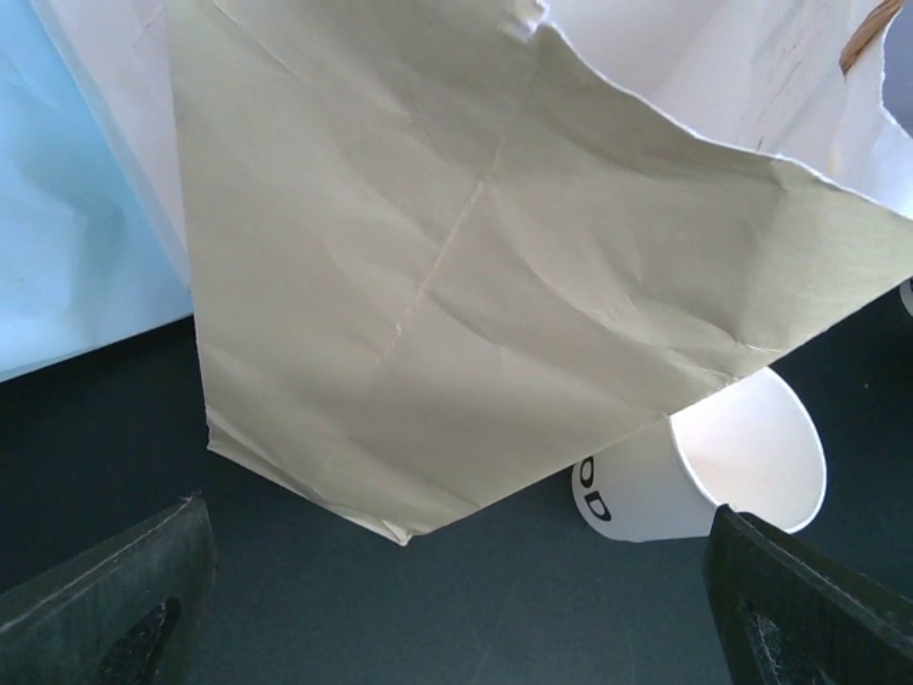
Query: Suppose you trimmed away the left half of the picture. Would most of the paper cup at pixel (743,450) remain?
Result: yes
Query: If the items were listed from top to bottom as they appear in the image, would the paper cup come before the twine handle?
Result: no
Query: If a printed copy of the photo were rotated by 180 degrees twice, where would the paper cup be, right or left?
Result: right
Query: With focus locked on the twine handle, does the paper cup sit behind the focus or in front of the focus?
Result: behind the focus
